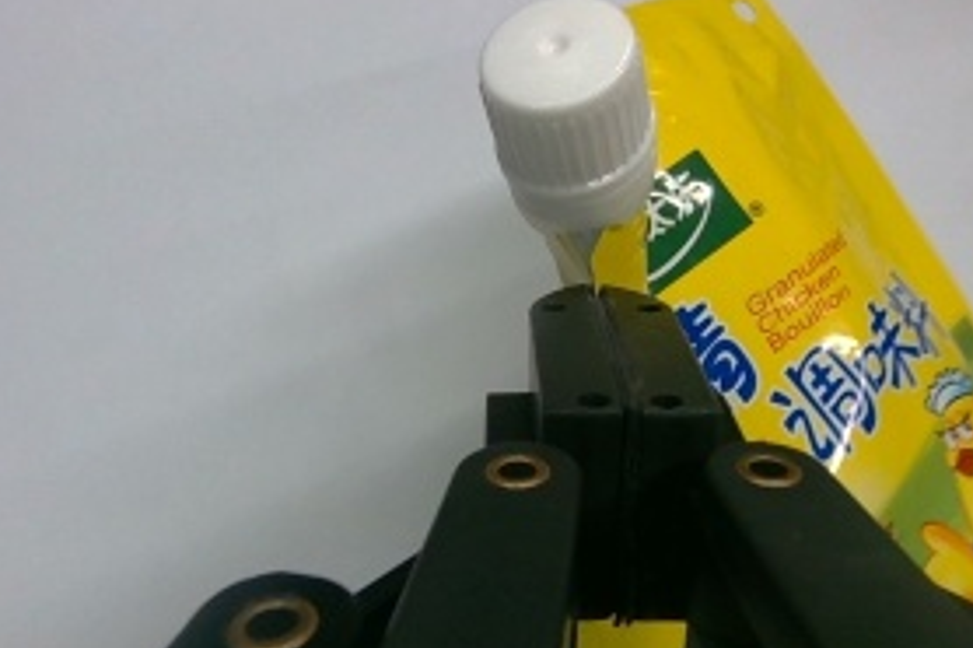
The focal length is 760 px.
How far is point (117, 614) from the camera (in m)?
0.166
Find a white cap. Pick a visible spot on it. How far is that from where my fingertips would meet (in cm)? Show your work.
Where the fingertips would meet: at (579, 356), depth ≈ 10.8 cm
White cap: at (568, 113), depth ≈ 10.5 cm
Ahead = object depth - fingertip depth = 10.5 - 10.8 = -0.3 cm
Right of the fingertips ≈ -0.2 cm
Down from the fingertips ≈ -3.3 cm
Total distance = √(ahead² + right² + down²) = √((-0.3)² + (-0.2)² + (-3.3)²) = 3.3 cm
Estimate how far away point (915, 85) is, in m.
0.312
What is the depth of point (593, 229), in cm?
12.6
